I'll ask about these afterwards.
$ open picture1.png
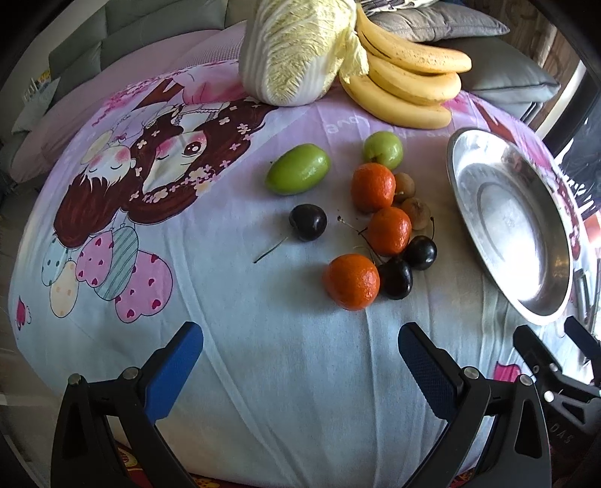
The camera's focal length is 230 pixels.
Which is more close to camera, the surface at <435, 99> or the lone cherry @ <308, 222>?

lone cherry @ <308, 222>

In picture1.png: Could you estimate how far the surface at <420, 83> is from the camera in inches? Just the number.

6.8

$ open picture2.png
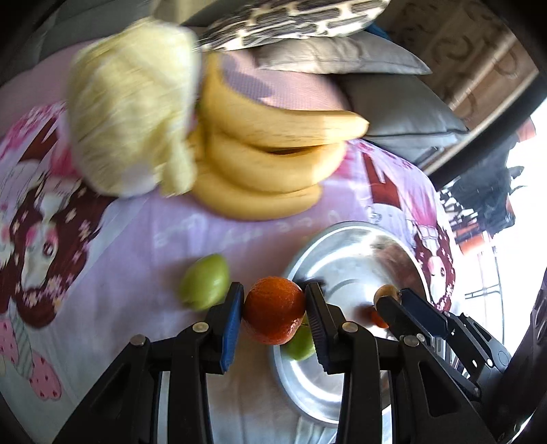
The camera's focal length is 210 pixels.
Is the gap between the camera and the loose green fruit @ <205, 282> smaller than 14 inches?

yep

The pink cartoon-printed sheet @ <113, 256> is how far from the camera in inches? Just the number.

6.1

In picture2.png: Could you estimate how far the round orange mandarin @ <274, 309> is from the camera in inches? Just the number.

4.0

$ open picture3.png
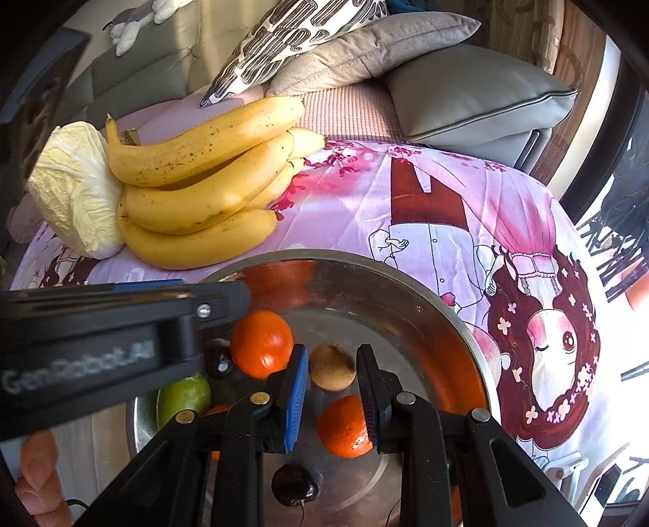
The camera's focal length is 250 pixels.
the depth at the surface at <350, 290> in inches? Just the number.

6.3

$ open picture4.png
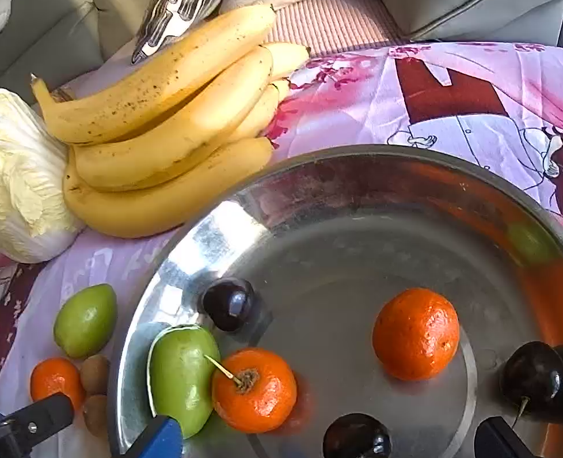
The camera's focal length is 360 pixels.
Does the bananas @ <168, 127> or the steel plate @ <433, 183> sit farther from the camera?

bananas

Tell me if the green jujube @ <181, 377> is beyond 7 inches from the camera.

nope

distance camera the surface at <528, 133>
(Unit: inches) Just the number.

7.9

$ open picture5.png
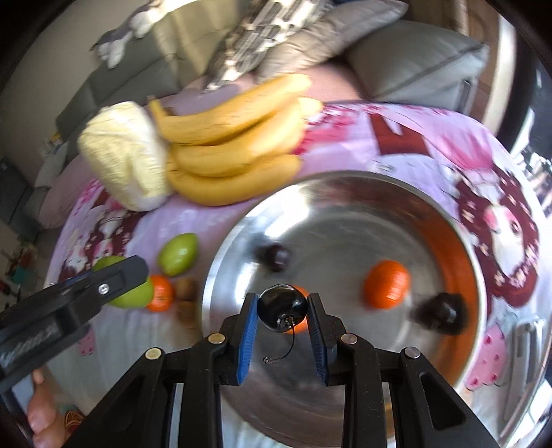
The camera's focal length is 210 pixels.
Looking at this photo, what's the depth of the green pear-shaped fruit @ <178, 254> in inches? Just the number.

7.6

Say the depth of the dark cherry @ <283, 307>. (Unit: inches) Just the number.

4.2

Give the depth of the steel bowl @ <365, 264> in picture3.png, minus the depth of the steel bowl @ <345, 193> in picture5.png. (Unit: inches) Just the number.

-1.4

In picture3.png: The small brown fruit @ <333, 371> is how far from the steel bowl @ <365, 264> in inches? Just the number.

2.7

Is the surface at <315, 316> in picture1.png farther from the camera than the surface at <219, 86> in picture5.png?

nope

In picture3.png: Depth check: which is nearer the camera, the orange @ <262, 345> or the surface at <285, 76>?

orange @ <262, 345>

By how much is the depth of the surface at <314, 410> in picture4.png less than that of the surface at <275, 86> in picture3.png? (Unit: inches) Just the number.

7.6

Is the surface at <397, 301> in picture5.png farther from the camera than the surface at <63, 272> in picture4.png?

nope

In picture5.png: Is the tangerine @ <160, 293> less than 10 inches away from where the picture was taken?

yep

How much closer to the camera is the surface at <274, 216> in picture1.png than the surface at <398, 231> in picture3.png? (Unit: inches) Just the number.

1.2

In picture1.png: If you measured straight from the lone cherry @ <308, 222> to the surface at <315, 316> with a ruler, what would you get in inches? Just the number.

2.5

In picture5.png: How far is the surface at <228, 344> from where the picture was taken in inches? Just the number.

3.0

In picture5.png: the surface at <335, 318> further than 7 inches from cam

nope

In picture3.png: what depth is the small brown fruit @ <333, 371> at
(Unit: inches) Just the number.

4.6

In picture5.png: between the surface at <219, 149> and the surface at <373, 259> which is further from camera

surface at <219, 149>

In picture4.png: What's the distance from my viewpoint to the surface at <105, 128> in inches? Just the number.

8.4

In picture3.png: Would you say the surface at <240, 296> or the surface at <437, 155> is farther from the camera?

surface at <437, 155>

